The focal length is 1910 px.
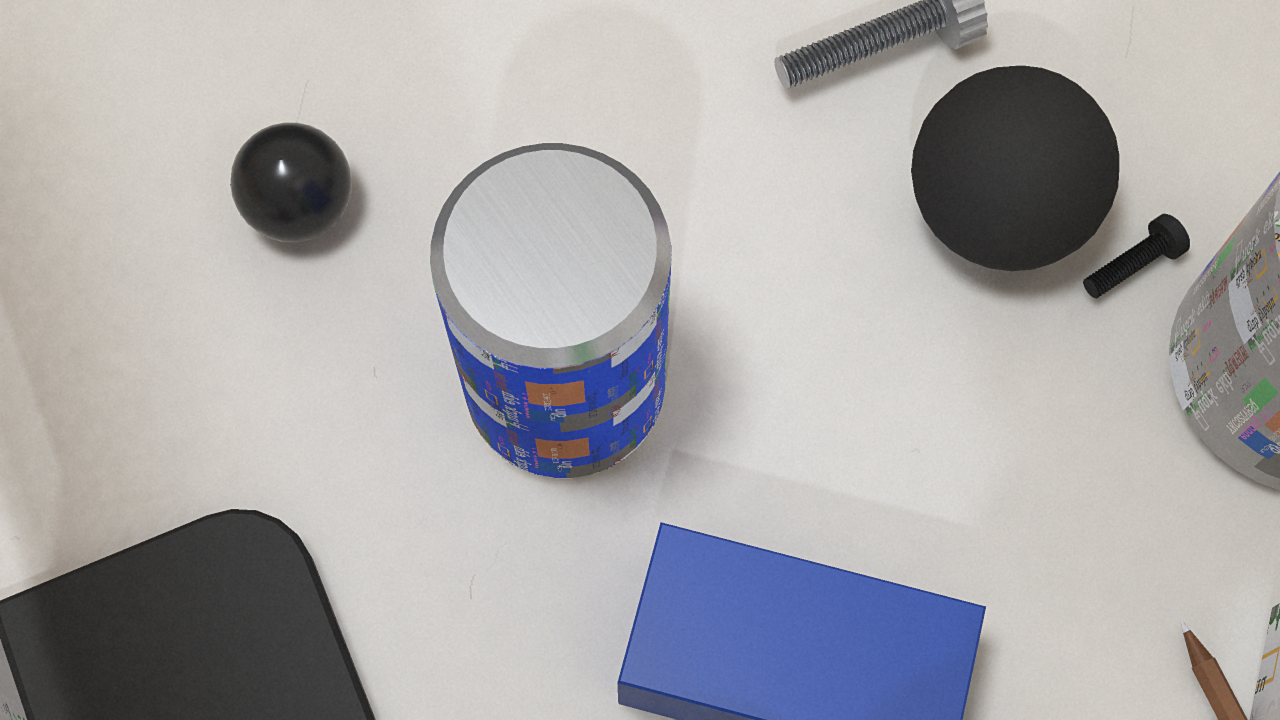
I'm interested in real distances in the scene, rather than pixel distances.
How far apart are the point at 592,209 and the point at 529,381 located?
0.050 metres

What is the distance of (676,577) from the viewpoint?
1.869 feet

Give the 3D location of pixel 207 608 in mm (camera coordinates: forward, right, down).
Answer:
(599, -136, 78)

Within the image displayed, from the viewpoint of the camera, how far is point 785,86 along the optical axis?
0.656 m

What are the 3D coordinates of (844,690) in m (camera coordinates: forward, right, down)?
(0.559, 0.060, 0.097)

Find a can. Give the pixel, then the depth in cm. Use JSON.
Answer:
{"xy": [556, 305], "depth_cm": 51.3}

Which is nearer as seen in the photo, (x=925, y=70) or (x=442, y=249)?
(x=442, y=249)

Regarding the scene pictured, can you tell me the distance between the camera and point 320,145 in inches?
24.54

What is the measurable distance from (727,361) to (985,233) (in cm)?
9.6

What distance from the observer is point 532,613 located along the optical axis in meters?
0.609

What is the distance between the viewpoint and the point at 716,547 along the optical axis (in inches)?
22.55

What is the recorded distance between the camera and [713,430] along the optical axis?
2.064 ft

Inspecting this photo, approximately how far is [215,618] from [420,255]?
14.0 centimetres

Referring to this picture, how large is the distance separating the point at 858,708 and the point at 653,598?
0.223 feet

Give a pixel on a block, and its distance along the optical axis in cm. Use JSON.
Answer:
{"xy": [790, 639], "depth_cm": 56.4}

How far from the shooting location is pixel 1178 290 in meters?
0.645

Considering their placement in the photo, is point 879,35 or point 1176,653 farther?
point 879,35

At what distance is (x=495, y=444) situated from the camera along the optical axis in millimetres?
610

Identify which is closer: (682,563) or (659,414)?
(682,563)
